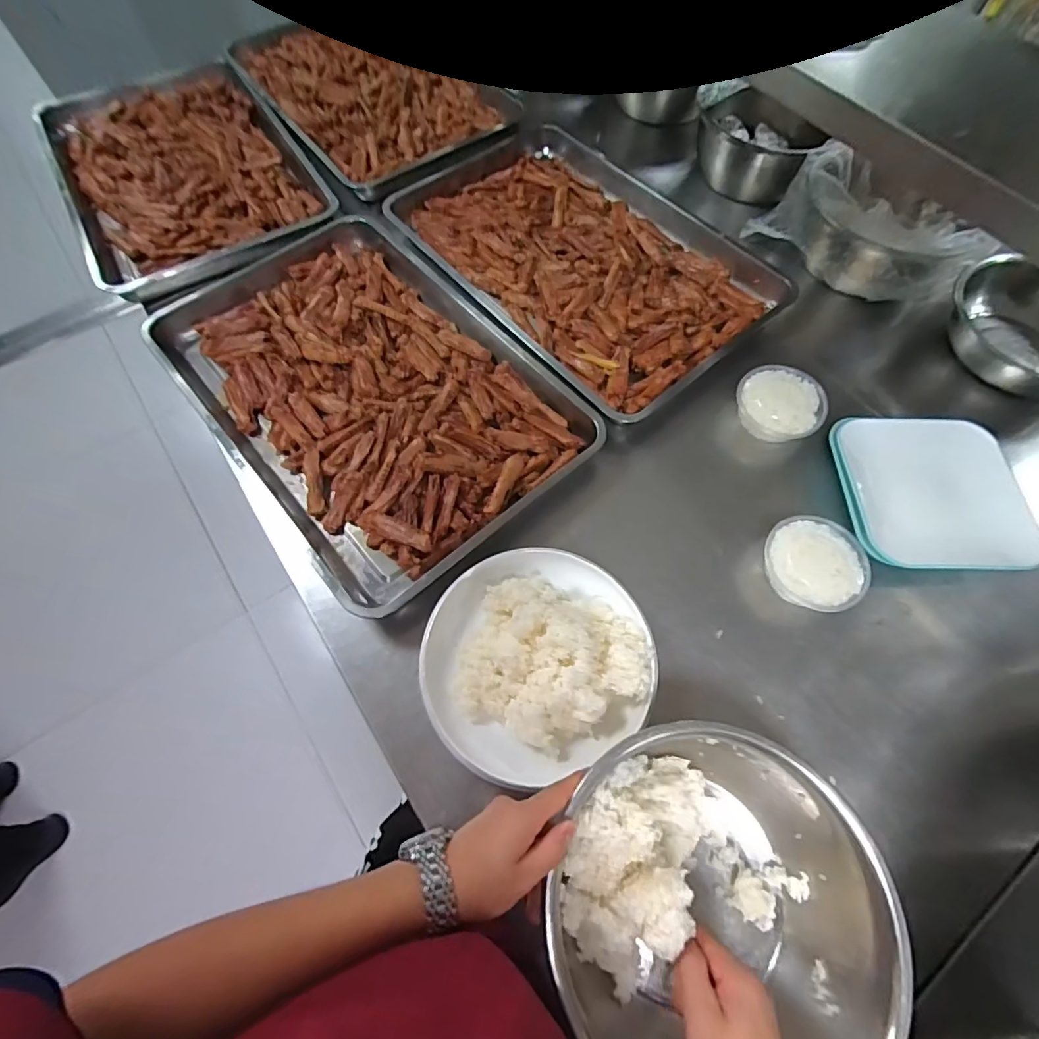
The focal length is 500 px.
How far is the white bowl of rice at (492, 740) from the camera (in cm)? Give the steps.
Endpoints: (538, 547), (538, 789)
Real size ≈ 25.8 cm
Size in pixels = 789 − 547 = 242 px
Distance = focal length × real size ÷ size in pixels = 500 × 25.8 ÷ 242 = 53.3 cm
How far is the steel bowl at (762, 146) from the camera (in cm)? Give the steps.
Endpoints: (701, 111), (791, 182)
Real size ≈ 21.8 cm
Size in pixels = √((791 − 701)² + (182 − 111)²) = 115 px
Distance = focal length × real size ÷ size in pixels = 500 × 21.8 ÷ 115 = 94.8 cm
